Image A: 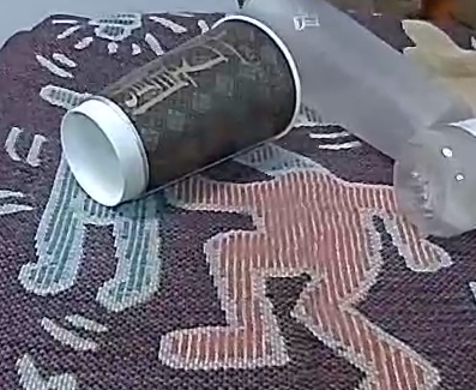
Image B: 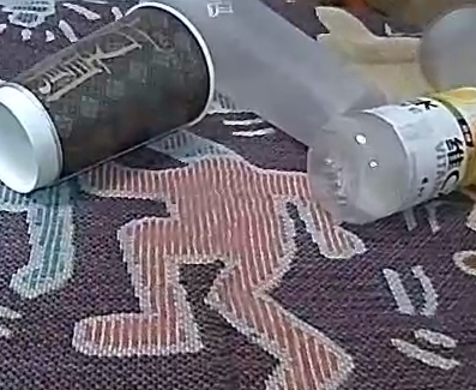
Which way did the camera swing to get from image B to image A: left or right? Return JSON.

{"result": "left"}

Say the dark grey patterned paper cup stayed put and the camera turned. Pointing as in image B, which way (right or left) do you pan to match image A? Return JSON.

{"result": "left"}

